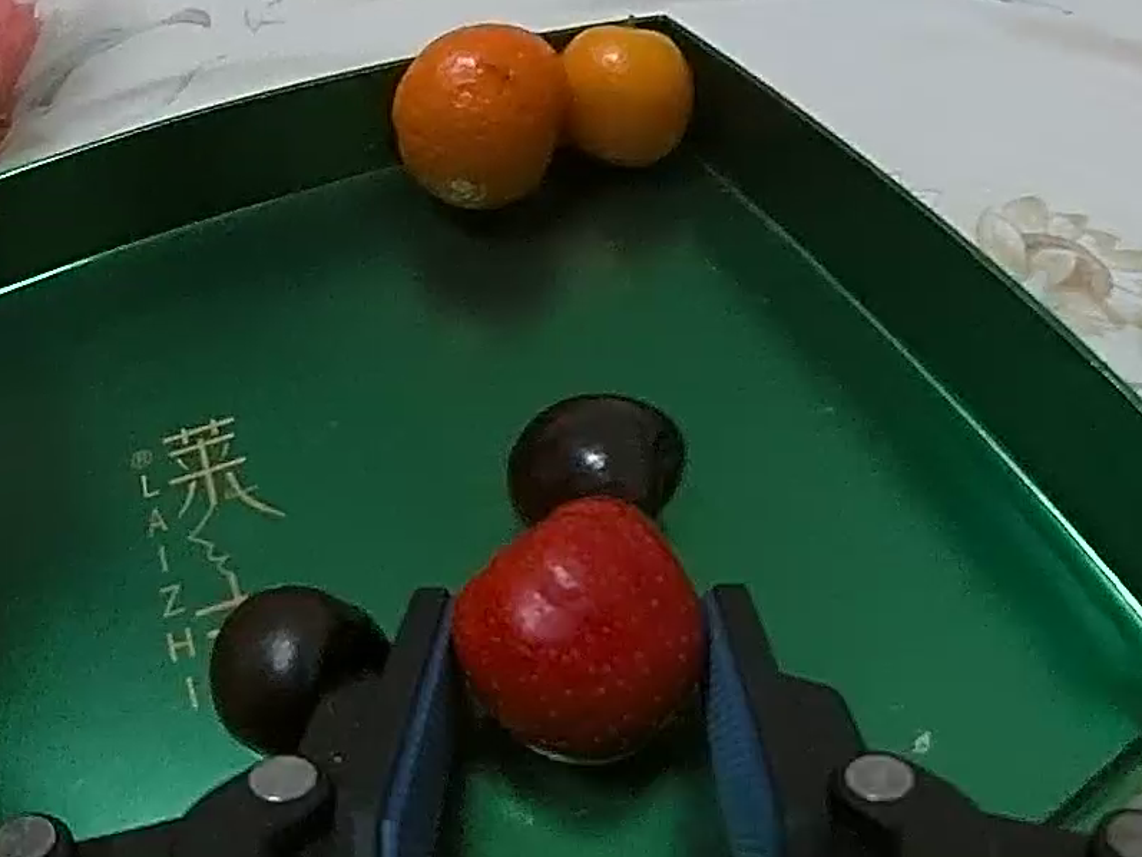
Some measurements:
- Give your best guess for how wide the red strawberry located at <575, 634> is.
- 3.0 centimetres.
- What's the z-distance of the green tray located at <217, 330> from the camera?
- 18.5 centimetres.
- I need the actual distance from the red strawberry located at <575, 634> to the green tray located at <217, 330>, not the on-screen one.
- 12.5 centimetres.
